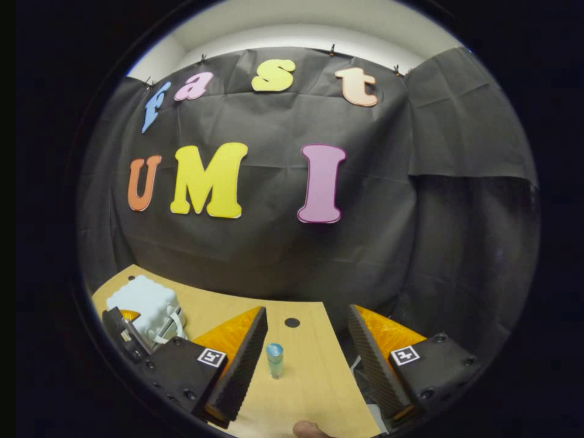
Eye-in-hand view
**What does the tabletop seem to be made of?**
It seems to be made of light-coloured wood or a wood-look laminate.

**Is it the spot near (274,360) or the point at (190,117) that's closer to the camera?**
The spot near (274,360).

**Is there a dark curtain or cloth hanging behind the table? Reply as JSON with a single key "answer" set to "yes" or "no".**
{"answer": "yes"}

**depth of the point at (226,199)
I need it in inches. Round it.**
27 inches.

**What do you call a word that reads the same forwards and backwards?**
A palindrome

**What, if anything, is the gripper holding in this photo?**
The gripper is open and isn't holding anything.

